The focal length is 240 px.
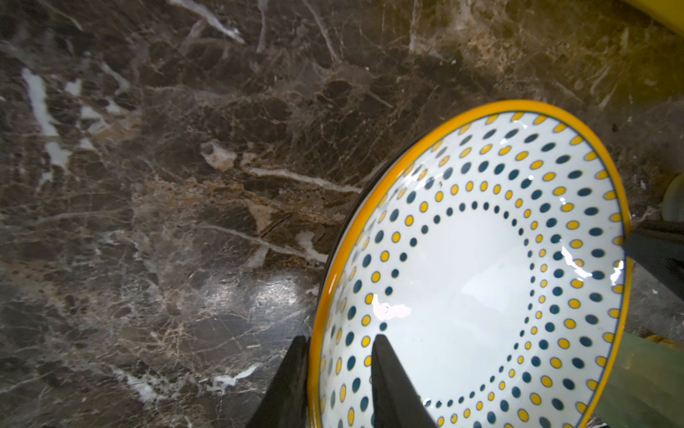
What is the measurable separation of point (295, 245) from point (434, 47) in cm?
14.1

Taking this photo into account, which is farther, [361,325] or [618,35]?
[618,35]

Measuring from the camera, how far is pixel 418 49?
0.145m

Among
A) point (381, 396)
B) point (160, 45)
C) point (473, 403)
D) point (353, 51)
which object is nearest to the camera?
point (381, 396)

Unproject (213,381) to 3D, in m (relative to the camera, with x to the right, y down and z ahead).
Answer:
(-0.076, 0.094, 0.145)

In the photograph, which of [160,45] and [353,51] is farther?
[353,51]

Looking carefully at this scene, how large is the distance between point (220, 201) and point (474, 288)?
161 millimetres

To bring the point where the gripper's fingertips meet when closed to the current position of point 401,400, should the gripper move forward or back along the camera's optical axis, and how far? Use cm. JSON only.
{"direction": "back", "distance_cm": 3.0}

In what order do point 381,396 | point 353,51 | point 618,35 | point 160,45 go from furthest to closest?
point 618,35 > point 353,51 > point 160,45 > point 381,396

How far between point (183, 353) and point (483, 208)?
0.631ft

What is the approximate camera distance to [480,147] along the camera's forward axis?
12.5cm

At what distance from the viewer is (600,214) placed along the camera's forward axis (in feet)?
0.460

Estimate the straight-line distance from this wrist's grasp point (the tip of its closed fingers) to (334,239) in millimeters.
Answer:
65

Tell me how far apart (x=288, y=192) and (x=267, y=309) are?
0.221 ft

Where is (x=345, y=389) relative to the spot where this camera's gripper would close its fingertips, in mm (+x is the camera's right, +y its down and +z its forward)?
(3, 29, 22)

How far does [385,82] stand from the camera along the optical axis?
143 millimetres

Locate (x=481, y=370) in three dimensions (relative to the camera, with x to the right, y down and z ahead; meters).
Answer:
(0.094, 0.097, 0.159)

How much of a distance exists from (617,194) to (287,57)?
19.5 centimetres

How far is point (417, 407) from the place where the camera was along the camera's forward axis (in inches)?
2.45

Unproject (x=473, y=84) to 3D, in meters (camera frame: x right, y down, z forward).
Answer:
(0.088, -0.079, 0.157)

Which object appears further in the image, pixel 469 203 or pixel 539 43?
pixel 539 43

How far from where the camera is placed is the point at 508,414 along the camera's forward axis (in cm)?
15.7

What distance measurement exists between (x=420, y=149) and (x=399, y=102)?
0.069 meters

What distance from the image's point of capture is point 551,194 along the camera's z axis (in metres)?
0.145

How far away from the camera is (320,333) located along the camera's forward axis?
0.082 metres

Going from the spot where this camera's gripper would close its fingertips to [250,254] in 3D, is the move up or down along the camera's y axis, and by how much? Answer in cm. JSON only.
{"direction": "up", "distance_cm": 2.9}

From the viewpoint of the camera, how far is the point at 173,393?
0.140 meters
